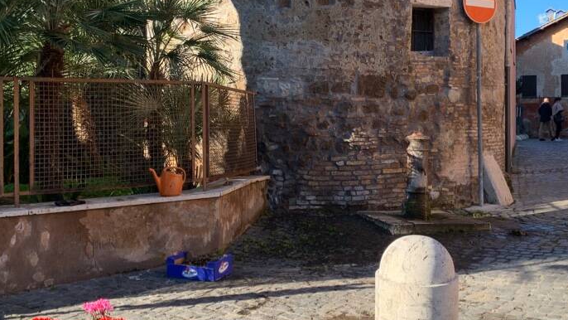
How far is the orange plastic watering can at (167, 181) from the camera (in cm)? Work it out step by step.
Edge pixels: (150, 173), (185, 173)
Physical size ~ 35.0 cm
Apparent size = 185 - 150 = 35 px
Focal length ~ 680 px
Depth = focal length * physical size / apparent size = 680 * 35.0 / 35 = 680.0 cm
